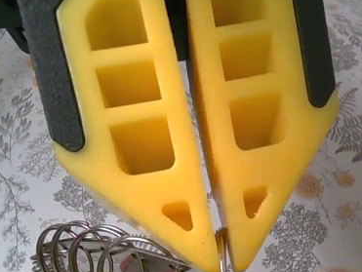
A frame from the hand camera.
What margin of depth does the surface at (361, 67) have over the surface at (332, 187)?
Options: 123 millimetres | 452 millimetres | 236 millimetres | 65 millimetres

123 millimetres

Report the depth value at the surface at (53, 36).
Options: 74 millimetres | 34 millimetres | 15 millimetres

74 millimetres

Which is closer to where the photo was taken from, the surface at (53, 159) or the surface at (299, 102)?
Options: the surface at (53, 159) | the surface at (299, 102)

the surface at (299, 102)

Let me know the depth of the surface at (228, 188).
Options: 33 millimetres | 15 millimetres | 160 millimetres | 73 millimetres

73 millimetres

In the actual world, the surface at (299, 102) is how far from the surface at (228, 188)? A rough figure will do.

22 millimetres

